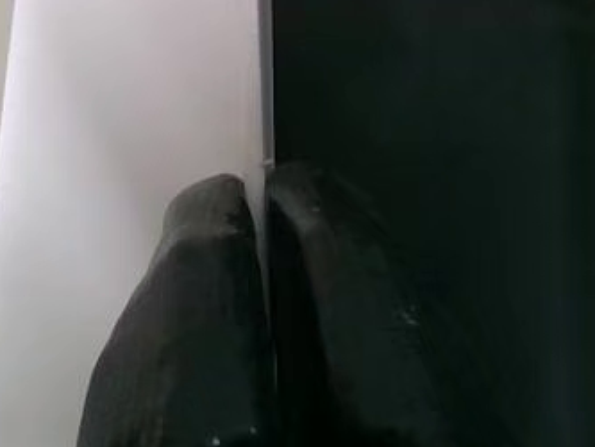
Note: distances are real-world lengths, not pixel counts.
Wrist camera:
**what is distance between the spot at (324, 308) and the spot at (83, 81)**
Best guess: 0.085 m.

**Between the spot at (331, 263) and the spot at (125, 379), what's the distance?**
Estimated: 0.022 m.

**depth check: the spot at (83, 81) vs the spot at (324, 308), which is farther**
Farther: the spot at (83, 81)

**Distance, the spot at (251, 301) to the spot at (213, 315)?**
0.004 m or so.

**Is the spot at (125, 379) out past 0.03 m from the camera?**
Yes

**In this picture, how far from the camera is the spot at (331, 263)?**
Approximately 0.071 m.

**At what distance from the camera does the spot at (213, 315) appear?**
The depth is 0.062 m.

**From the camera, how far is the spot at (231, 313)?**
The camera is 0.062 m from the spot at (231, 313).

